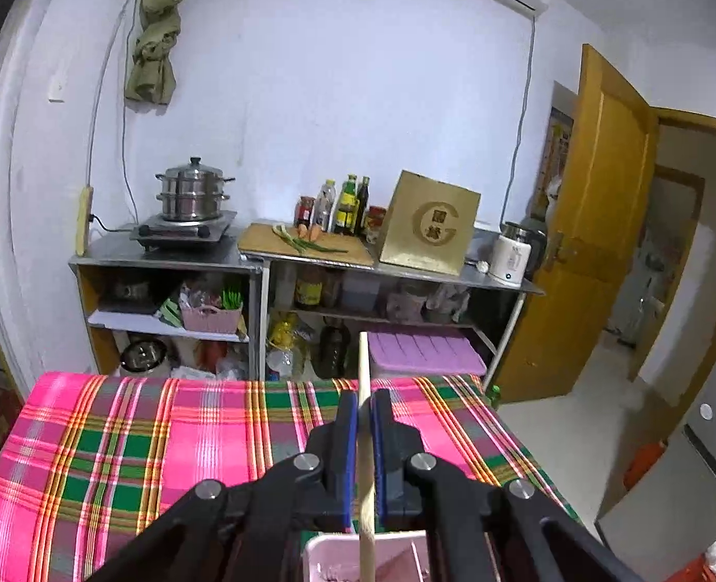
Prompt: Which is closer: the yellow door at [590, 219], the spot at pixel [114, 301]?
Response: The spot at pixel [114, 301].

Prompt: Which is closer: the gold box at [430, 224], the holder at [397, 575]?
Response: The holder.

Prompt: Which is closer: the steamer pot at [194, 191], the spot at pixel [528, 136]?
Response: The steamer pot at [194, 191].

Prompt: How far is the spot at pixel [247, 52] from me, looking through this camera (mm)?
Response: 1031 mm.

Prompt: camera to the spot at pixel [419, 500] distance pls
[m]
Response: 0.067 m.

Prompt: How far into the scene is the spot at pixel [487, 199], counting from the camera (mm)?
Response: 1487 mm.

